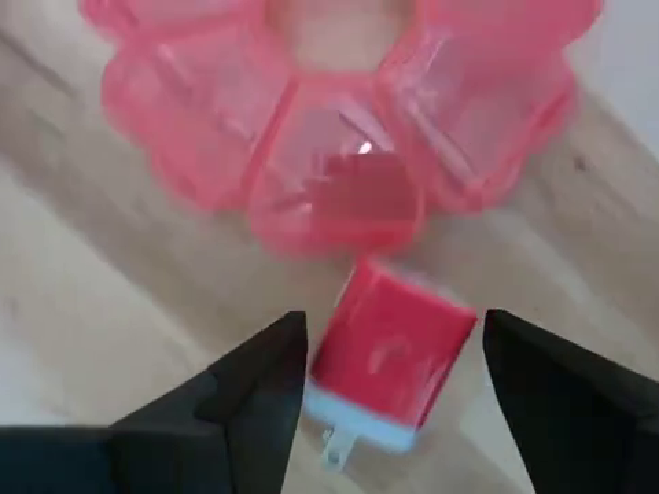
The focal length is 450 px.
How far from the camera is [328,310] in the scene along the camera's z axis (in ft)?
0.446

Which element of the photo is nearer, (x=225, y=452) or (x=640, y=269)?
(x=225, y=452)

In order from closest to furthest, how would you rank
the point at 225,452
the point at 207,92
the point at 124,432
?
the point at 124,432
the point at 225,452
the point at 207,92

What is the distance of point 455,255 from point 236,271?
6.6 cm

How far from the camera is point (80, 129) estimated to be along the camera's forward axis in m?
0.136

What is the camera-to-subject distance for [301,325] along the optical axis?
9.7 cm

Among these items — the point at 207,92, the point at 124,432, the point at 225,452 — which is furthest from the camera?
the point at 207,92

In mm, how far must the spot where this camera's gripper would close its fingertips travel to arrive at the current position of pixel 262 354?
40

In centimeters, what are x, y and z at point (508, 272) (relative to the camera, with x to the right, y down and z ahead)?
(5.4, 0.8, 12.9)

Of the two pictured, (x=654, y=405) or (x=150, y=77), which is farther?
(x=150, y=77)

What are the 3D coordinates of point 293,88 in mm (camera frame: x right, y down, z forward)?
(-9, -39, 111)

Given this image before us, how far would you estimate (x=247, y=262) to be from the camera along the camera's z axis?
13.6 centimetres

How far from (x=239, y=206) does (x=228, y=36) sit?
0.042 meters

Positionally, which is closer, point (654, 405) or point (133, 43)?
point (654, 405)

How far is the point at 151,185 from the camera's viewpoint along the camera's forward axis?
136 mm

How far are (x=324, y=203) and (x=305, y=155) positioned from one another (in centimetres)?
1.3

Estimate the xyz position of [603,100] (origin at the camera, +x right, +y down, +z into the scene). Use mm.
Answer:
(78, -42, 122)

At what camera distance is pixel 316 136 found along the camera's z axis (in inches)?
4.45

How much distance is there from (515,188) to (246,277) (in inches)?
3.33

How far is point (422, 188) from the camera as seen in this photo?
11.6 centimetres

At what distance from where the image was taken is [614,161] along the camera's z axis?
0.404 ft

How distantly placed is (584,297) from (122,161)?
144 millimetres

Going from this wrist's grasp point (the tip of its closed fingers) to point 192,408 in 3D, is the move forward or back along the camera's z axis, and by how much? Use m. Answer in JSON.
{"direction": "back", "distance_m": 0.047}

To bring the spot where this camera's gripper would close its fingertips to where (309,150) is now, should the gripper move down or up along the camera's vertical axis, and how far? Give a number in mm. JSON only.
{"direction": "up", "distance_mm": 44}

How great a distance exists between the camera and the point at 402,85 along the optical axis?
0.365 ft

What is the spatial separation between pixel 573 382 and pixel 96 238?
5.25 inches

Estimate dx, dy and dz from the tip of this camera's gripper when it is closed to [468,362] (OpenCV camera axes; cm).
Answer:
(2.6, 1.6, 2.5)
